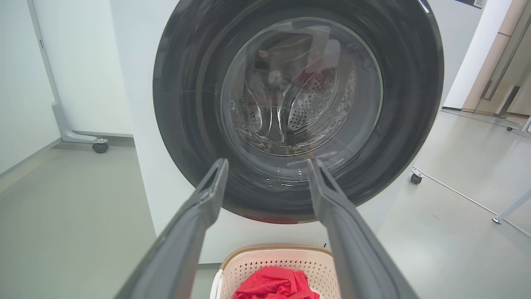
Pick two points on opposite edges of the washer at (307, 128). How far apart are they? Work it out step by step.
Actual size ≈ 56.2 cm
Edge pixels: (135, 132), (430, 126)
Size in pixels = sqrt((430 - 135)^2 + (132 - 126)^2) = 295 px
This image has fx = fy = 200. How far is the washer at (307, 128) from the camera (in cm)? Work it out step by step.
Distance = focal length * actual size / size in pixels = 200 * 56.2 / 295 = 38.1 cm
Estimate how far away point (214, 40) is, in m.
0.283
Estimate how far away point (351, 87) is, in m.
0.380
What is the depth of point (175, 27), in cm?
26.6
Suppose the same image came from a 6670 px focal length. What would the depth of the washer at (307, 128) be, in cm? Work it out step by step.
Distance = focal length * actual size / size in pixels = 6670 * 56.2 / 295 = 1270.7 cm
